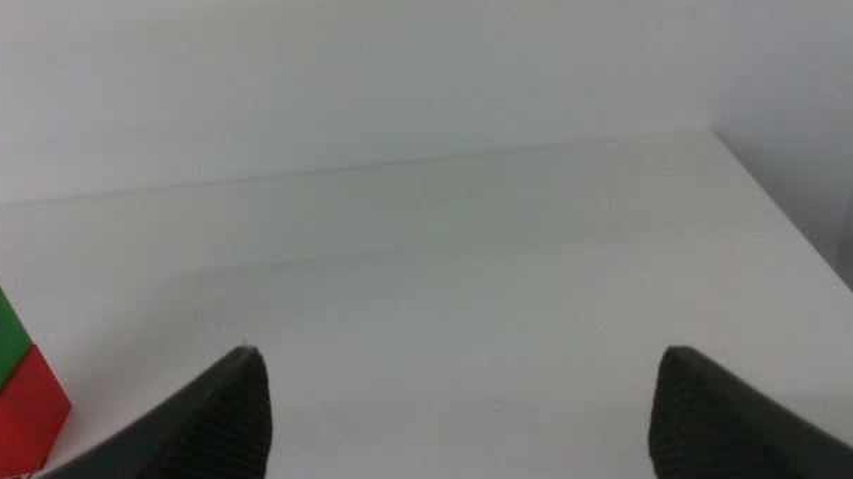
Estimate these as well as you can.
**Question:** Is the red cube at (20, 409) to the gripper's left or to its right?
**Answer:** left

**Question:** Figure out if the end effector must move up or down in its own image frame to point at the red cube at (20, 409).
**Answer:** down

**Question:** Would moving the gripper 10 centimetres in its pointing direction leave it still before the red cube at (20, 409)?
**Answer:** yes

